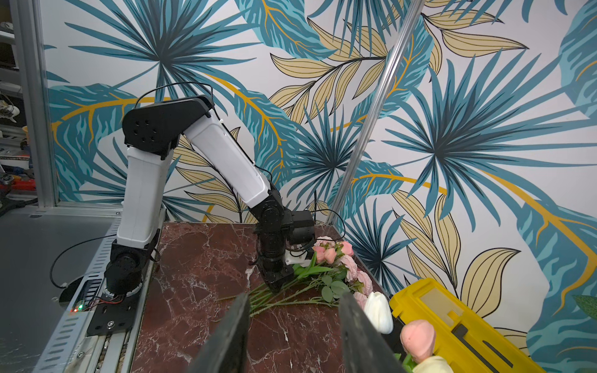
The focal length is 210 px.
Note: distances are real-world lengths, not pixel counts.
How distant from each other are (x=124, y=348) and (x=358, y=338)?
1.753ft

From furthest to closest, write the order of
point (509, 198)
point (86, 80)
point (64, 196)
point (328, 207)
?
1. point (328, 207)
2. point (64, 196)
3. point (86, 80)
4. point (509, 198)

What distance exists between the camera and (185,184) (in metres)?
0.750

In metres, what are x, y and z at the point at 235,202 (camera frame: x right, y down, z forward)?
(-0.236, 0.070, 0.855)

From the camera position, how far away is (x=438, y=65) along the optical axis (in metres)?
0.680

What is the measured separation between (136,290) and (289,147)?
60.6 cm

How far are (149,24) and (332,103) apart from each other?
594mm

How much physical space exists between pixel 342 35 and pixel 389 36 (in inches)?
8.03

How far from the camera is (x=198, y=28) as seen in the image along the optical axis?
571mm

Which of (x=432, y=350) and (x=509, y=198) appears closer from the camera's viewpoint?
(x=432, y=350)

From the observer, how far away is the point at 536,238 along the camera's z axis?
46.3cm

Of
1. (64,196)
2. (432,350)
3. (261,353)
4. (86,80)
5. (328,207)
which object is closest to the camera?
(432,350)

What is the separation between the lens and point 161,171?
38.1 cm

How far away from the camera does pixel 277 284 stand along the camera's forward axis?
1.633 ft

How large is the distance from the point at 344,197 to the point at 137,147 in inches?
33.41

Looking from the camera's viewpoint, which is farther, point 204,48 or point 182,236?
point 182,236

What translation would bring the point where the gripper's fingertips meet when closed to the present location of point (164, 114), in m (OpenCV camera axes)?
(-0.200, -0.149, 0.227)

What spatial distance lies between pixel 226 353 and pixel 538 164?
710mm

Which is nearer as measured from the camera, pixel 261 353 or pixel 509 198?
pixel 261 353

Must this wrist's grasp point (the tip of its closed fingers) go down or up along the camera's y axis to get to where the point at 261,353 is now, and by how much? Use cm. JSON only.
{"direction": "down", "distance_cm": 29.5}

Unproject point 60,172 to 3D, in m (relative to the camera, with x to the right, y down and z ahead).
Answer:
(-0.678, -0.031, 0.607)

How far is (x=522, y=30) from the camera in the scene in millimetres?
514

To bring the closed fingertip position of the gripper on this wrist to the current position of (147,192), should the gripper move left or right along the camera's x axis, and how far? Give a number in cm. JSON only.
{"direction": "left", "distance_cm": 26.8}

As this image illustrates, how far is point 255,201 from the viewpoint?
413 millimetres

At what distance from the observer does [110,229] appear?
611 millimetres

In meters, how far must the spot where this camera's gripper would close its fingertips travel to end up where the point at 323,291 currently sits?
0.570

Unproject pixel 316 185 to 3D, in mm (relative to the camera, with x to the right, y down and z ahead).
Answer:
(103, 5, 963)
